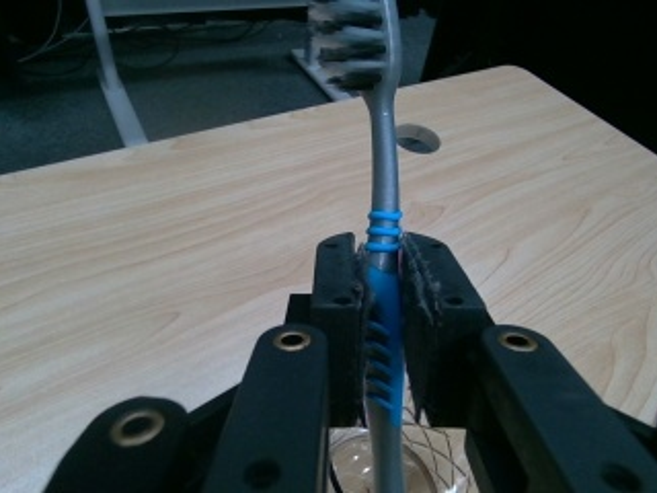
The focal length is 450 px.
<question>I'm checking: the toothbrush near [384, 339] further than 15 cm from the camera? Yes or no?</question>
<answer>no</answer>
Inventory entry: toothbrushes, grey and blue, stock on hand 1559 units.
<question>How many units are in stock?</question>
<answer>There are 1559 units in stock.</answer>
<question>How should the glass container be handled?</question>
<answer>Move slowly around it and avoid knocking or squeezing it hard, as it could tip or break.</answer>
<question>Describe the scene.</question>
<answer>A black two-fingered gripper holds a grey and blue toothbrush upright above a light wood-grain table. A clear, patterned container sits below it, partly hidden by the gripper. Behind the table are a dark carpeted floor, pale metal legs and some cables.</answer>
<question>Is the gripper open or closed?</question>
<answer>Closed on a toothbrush.</answer>
